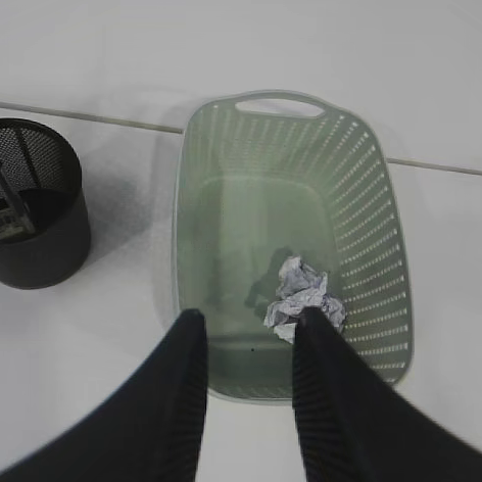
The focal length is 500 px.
In this image, the depth of the green basket near (374, 248) is roughly 0.38 m.
In this image, the depth of the small pale block near (3, 225) is roughly 0.37 m.
The left/right displacement of the green basket near (374, 248) relative to the tool tip is 0.10 m right.
The small pale block near (3, 225) is positioned to the gripper's left.
